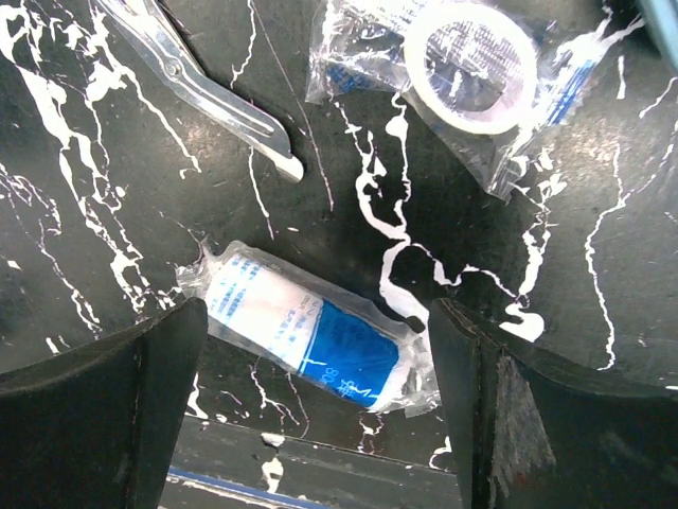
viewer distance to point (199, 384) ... 0.234 m
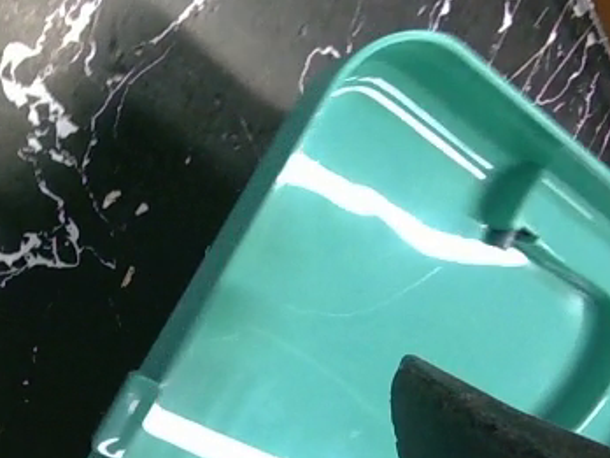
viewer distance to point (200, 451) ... 0.174 m
